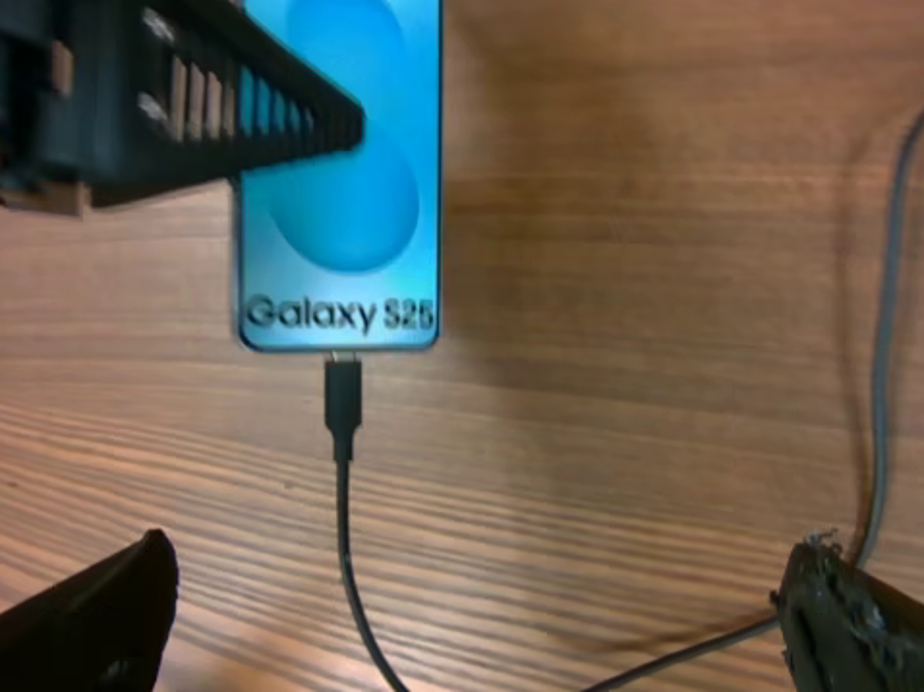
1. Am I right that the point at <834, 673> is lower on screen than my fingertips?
yes
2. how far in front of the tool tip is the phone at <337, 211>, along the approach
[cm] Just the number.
12.6
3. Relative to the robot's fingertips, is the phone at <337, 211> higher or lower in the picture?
higher
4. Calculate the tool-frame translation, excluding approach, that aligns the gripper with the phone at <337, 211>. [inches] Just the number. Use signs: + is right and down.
-1.8, -1.0
